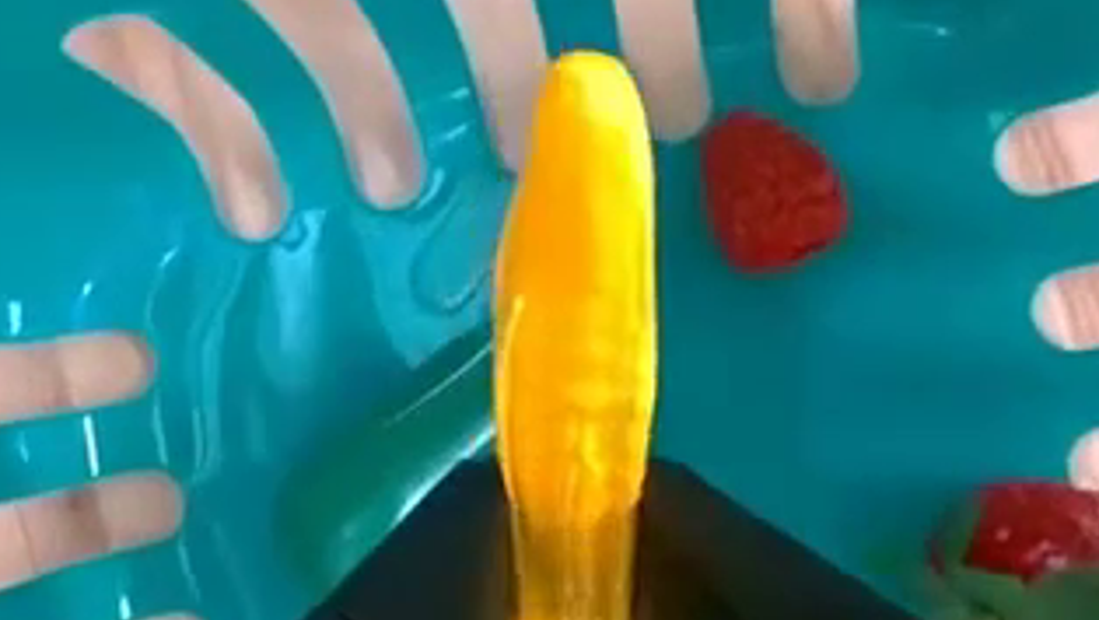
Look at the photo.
depth of the red strawberry near (778,218) - 19.0 cm
the red strawberry near (778,218) real width - 2.2 cm
